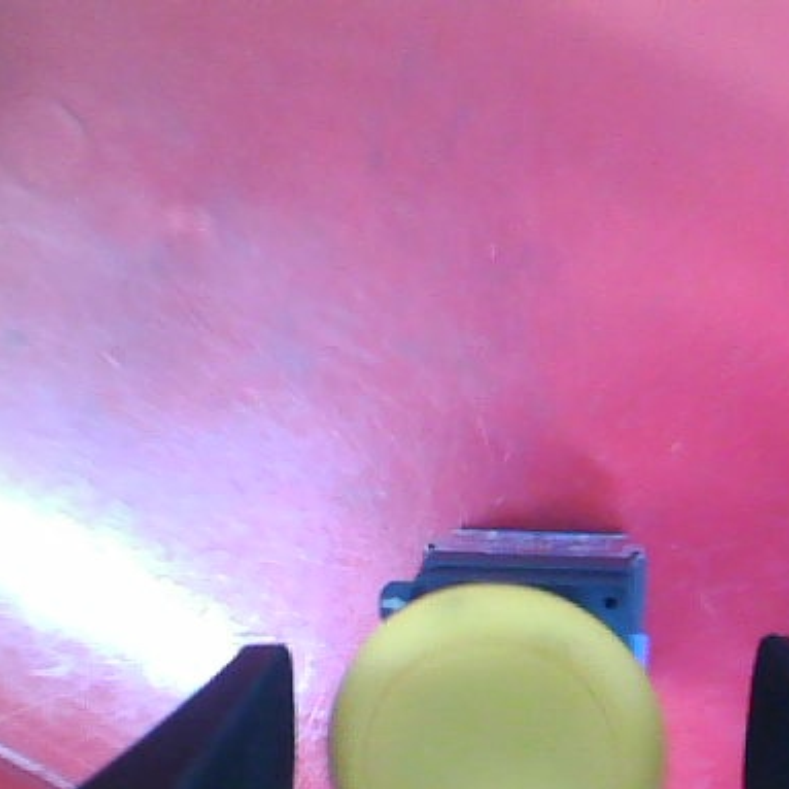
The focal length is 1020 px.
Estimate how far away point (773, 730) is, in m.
0.11
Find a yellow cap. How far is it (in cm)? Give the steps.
Location: (497, 736)
Edge pixels: (332, 756), (662, 756)
Span in pixels = 662 - 332 = 330 px
Physical span ~ 3.7 cm
Distance = focal length * physical span / span in pixels = 1020 * 3.7 / 330 = 11.4 cm
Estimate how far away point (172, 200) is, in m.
0.19
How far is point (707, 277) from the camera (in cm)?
18.5
